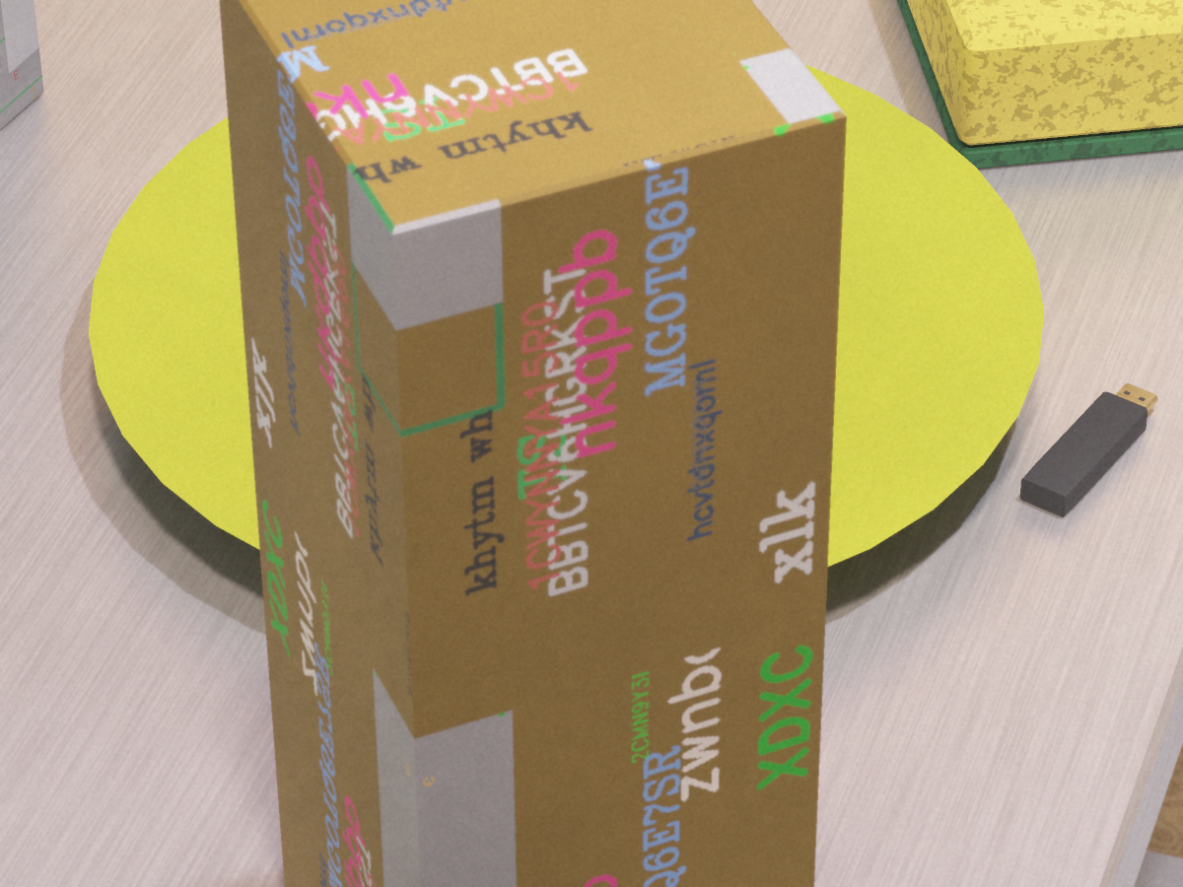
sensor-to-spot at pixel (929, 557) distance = 86.5 cm.
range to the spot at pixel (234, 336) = 90.7 cm.
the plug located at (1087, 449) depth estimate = 88.2 cm.
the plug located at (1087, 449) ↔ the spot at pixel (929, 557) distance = 4.4 cm.
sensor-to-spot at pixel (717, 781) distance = 70.5 cm.
